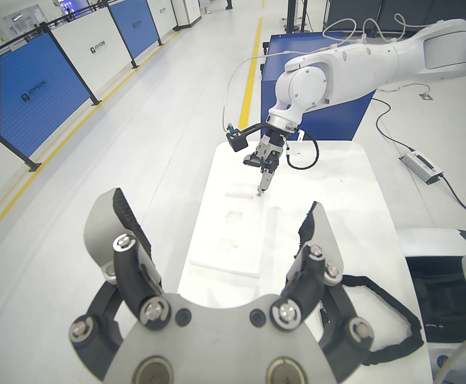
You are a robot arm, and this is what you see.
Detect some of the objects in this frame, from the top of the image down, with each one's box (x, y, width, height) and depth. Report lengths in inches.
blue partition panel: [111, 0, 48, 57], 127.6 in
white partition panel: [148, 0, 29, 37], 159.2 in
white partition panel: [52, 8, 79, 84], 99.7 in
blue partition panel: [261, 32, 113, 108], 27.1 in

